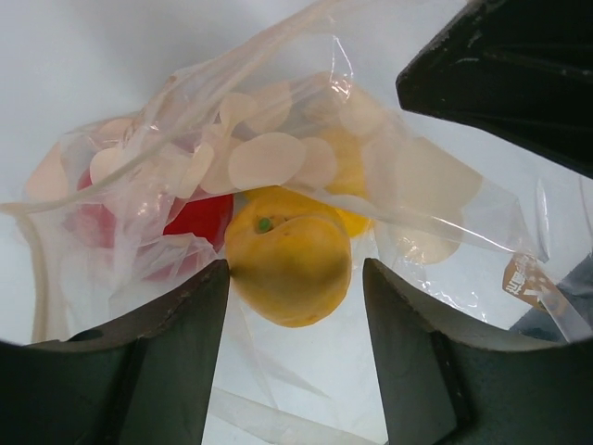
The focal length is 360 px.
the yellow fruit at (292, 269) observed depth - 6 in
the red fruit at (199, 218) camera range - 7 in
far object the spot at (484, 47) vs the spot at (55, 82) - The spot at (55, 82)
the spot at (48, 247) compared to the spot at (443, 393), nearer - The spot at (443, 393)
